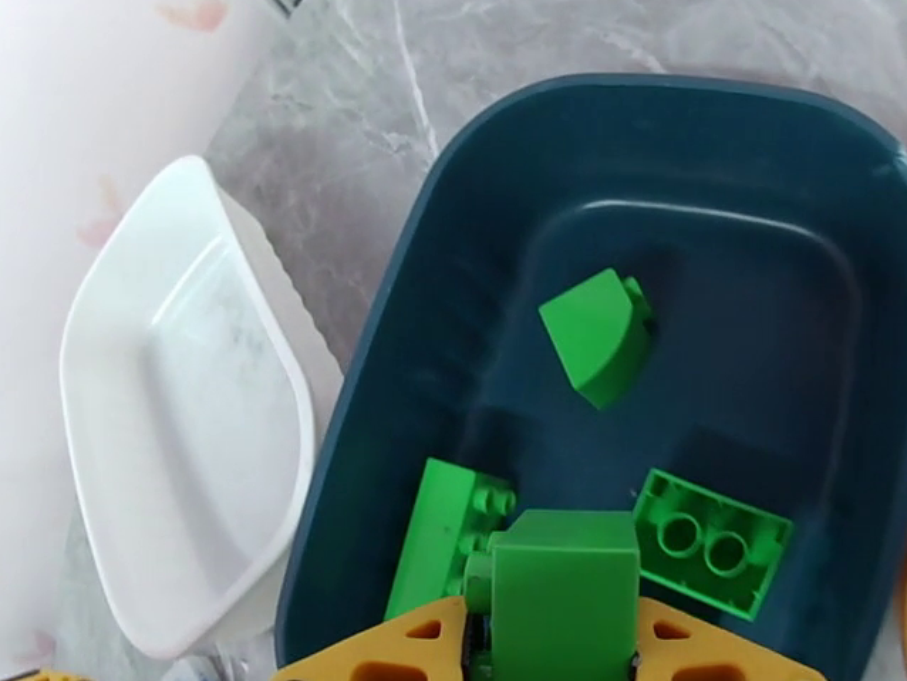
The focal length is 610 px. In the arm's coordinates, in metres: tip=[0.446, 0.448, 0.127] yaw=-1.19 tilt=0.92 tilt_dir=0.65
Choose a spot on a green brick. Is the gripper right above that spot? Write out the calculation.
Green brick: pixel (566, 567)
Going straight down, the gripper lands at: (556, 625)
Gap right in the image ≈ 0.009 m
Gap up in the image ≈ 0.010 m
Image right, in the arm's axes = (cos(yaw), sin(yaw)) = (cos(-1.19), sin(-1.19)) = (0.372, -0.928)
Image up, in the arm's axes = (-sin(yaw), cos(yaw)) = (0.928, 0.372)
Move = gap right × image right + gap up × image up = 0.009 × (0.372, -0.928) + 0.010 × (0.928, 0.372) = (0.013, -0.005) m
New position = tip + move = (0.446, 0.448) + (0.013, -0.005) = (0.459, 0.443) m
Distance to move = √(0.013² + (-0.005)²) = 0.014 m
Lined up (within 0.02 m)? 0.014 < 0.02, so yes
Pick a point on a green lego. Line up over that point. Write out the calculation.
Green lego: pixel (708, 546)
Going straight down, the gripper lands at: (556, 625)
Gap right in the image ≈ 0.019 m
Gap up in the image ≈ 0.014 m
Image right, in the arm's axes = (cos(yaw), sin(yaw)) = (cos(-1.19), sin(-1.19)) = (0.372, -0.928)
Image up, in the arm's axes = (-sin(yaw), cos(yaw)) = (0.928, 0.372)
Move = gap right × image right + gap up × image up = 0.019 × (0.372, -0.928) + 0.014 × (0.928, 0.372) = (0.020, -0.012) m
New position = tip + move = (0.446, 0.448) + (0.020, -0.012) = (0.466, 0.436) m
Distance to move = √(0.020² + (-0.012)²) = 0.023 m
Lined up before moving (within 0.02 m)? 0.023 ≥ 0.02, so no
